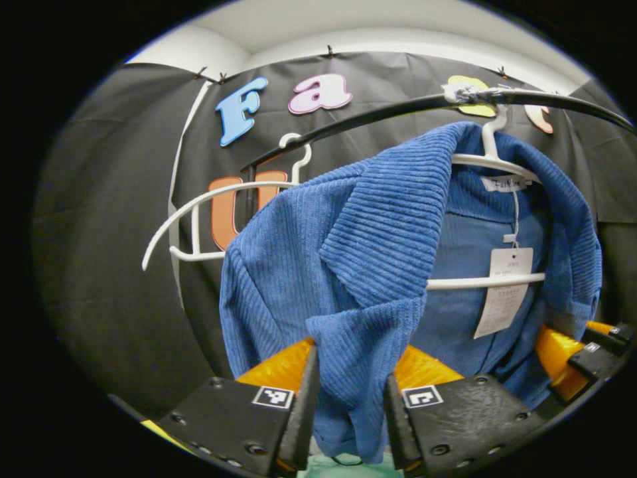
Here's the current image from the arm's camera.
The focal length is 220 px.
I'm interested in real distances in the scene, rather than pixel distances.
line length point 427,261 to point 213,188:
28.2 in.
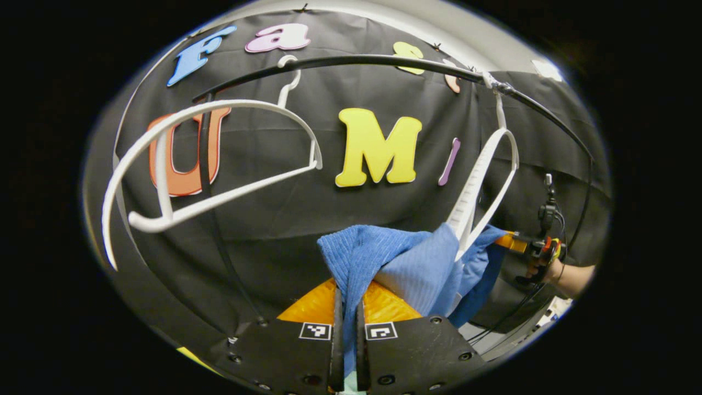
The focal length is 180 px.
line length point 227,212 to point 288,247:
8.8 in.
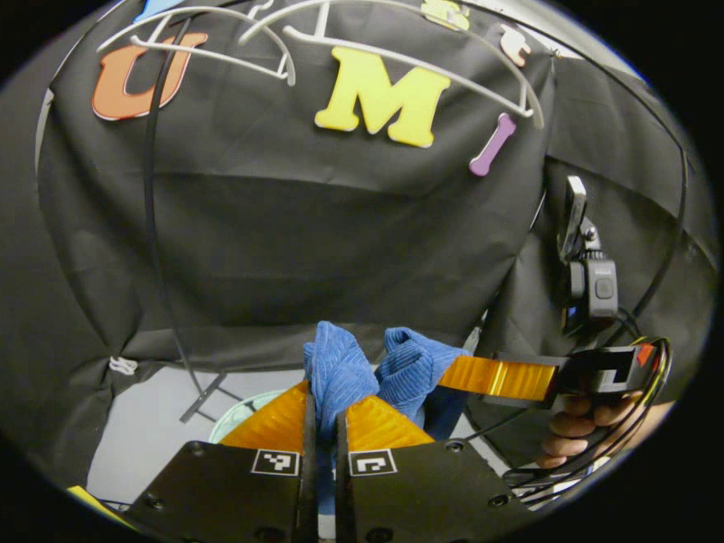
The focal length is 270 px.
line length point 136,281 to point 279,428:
32.0 in.
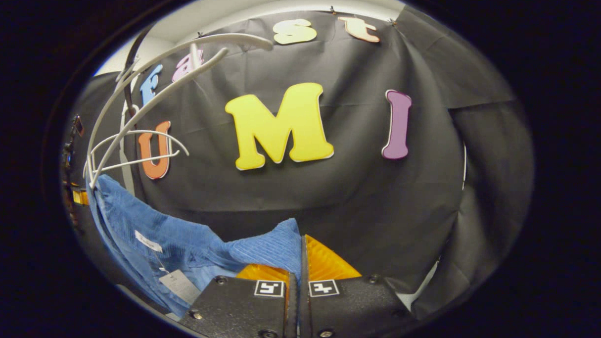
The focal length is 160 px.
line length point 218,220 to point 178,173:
12.0 in.
